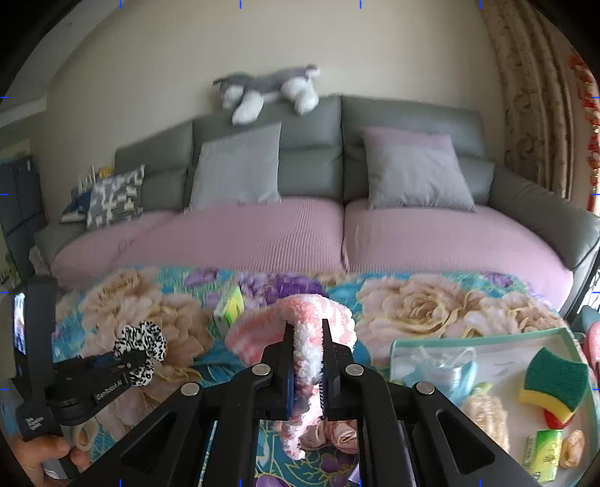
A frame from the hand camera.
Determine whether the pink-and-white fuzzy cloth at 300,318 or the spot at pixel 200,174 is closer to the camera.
pink-and-white fuzzy cloth at 300,318

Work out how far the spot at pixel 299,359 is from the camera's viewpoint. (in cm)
8.8

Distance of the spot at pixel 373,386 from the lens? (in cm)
6.5

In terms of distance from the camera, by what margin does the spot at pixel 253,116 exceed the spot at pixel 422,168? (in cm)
20.9

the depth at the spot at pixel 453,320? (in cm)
28.0

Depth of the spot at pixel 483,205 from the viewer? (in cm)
80.2

